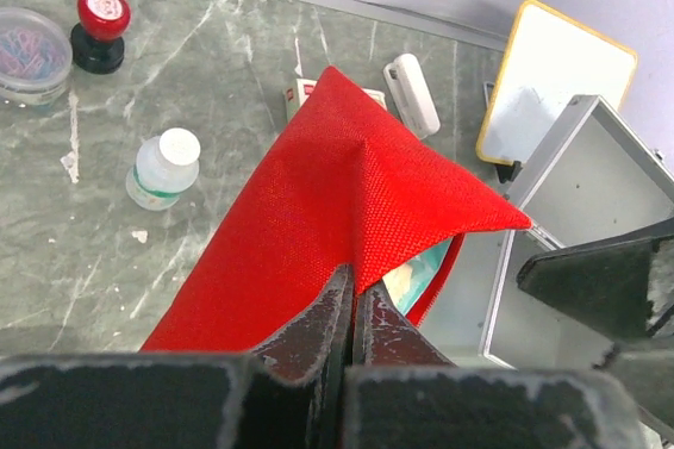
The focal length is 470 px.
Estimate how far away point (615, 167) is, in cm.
58.8
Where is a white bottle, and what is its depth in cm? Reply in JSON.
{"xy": [164, 169], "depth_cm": 34.1}
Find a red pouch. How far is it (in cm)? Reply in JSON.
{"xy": [348, 187], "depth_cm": 15.7}
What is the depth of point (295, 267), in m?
0.165
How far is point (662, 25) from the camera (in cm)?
79.6
